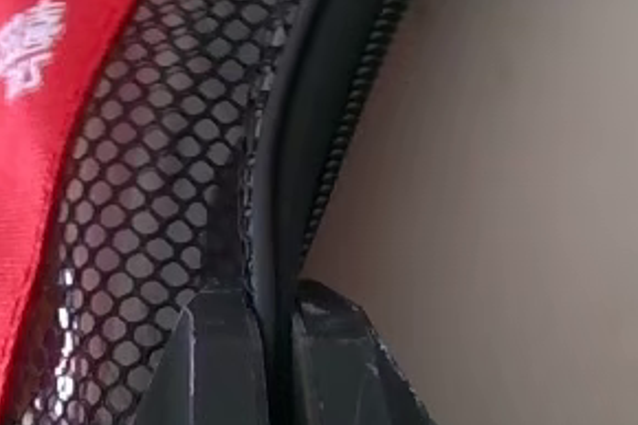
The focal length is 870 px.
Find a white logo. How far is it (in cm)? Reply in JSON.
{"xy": [18, 51], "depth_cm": 14.5}
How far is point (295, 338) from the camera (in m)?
0.10
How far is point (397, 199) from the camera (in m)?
0.13
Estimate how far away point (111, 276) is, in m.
0.13
